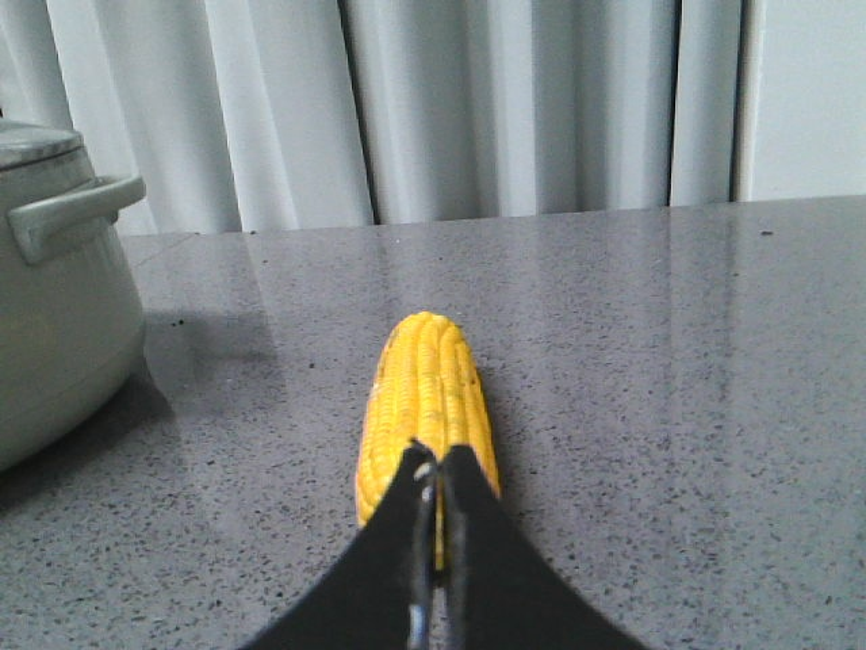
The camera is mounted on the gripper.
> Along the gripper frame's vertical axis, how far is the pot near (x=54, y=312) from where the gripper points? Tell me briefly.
It's 1.5 inches down in the gripper's frame.
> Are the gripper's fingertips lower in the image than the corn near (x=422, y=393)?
Yes.
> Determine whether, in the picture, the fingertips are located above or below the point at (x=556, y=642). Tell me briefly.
The fingertips appear above the point at (x=556, y=642) in the picture.
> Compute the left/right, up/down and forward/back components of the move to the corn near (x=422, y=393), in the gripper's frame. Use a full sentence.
You'd move 0.2 inches to the left, 1.8 inches down and 4.9 inches forward.
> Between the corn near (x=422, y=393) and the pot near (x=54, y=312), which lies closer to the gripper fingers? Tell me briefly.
My pick is the corn.
